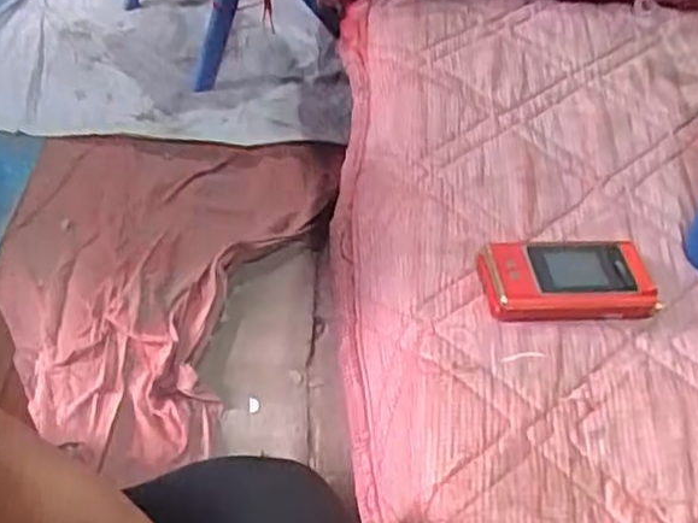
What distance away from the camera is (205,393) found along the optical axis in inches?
37.91

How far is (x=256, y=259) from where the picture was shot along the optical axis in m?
1.117

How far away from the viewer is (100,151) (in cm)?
120.7

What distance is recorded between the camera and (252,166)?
48.21 inches

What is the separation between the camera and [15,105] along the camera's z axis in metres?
1.306

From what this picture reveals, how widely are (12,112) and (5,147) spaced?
0.450 feet

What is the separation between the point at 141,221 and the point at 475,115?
0.683m

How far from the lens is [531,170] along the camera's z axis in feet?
1.923

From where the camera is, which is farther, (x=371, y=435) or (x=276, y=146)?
(x=276, y=146)

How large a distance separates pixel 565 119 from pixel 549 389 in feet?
0.908

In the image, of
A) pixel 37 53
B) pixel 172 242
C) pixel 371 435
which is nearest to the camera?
pixel 371 435

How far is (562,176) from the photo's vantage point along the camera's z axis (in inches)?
23.38

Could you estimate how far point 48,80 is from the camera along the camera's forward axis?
133.0cm

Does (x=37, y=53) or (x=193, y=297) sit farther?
(x=37, y=53)

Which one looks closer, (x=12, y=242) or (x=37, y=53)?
(x=12, y=242)

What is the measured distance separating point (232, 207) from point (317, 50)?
0.396 m

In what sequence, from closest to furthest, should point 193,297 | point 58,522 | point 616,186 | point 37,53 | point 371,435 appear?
1. point 58,522
2. point 371,435
3. point 616,186
4. point 193,297
5. point 37,53

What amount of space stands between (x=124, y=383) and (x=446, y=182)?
55.8 centimetres

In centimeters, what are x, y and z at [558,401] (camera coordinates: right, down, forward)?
(11.8, 8.0, 45.2)

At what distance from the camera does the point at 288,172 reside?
123.1 cm

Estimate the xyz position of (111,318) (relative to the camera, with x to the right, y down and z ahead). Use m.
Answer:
(-0.307, 0.074, 1.002)

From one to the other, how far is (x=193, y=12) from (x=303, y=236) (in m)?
0.537

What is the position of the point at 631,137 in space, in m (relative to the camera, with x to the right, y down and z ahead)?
(0.218, -0.095, 0.638)
